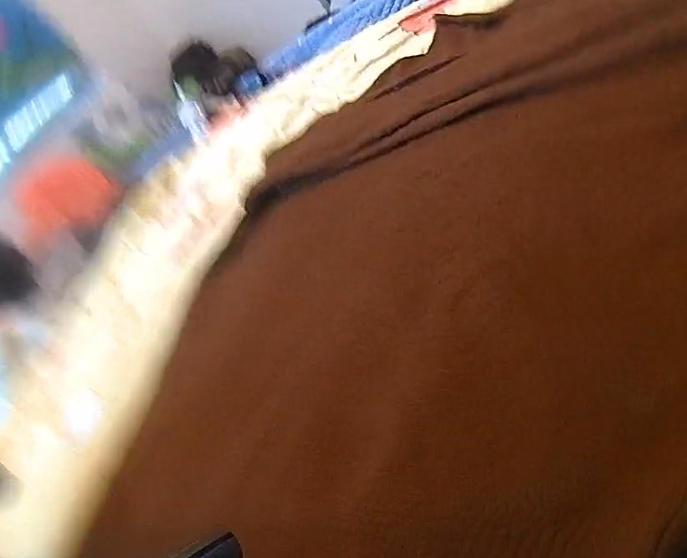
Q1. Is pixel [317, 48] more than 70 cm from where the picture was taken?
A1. Yes.

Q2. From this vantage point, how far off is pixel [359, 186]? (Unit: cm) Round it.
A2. I'd estimate 42 cm.

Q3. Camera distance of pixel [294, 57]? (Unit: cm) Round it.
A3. That's 125 cm.

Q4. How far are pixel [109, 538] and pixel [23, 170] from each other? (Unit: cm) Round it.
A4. About 249 cm apart.

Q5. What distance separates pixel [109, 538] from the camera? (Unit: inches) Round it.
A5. 13 in.

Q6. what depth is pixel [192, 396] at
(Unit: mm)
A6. That's 374 mm.

